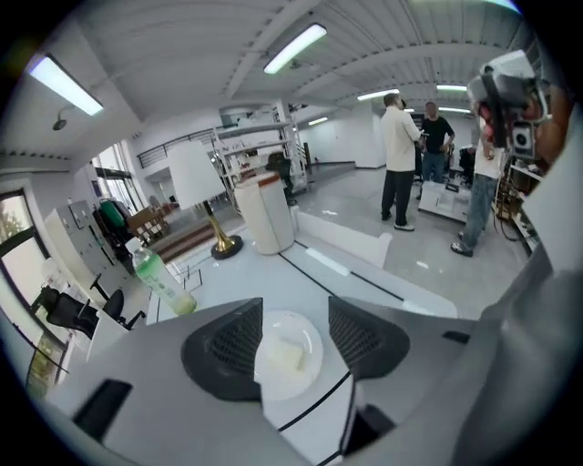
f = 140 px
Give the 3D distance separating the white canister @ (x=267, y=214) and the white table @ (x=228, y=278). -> 0.221 meters
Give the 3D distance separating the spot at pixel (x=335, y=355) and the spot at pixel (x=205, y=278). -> 0.412 meters
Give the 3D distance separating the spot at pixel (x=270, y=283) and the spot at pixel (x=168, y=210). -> 9.718 meters
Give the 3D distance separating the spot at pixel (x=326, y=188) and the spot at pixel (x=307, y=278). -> 3.868 meters
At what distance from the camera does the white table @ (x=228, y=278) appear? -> 0.369 meters
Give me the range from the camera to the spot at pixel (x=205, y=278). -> 0.384 meters
